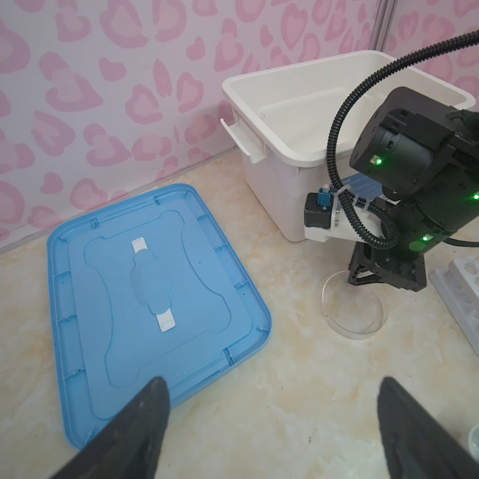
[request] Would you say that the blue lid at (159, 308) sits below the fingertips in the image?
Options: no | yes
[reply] no
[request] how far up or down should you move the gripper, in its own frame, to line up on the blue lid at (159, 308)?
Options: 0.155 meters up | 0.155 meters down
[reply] 0.155 meters down
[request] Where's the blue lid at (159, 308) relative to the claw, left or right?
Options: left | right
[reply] left
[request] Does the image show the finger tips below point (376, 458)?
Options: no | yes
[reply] no
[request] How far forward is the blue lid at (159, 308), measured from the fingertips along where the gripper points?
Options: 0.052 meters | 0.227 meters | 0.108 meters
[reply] 0.227 meters
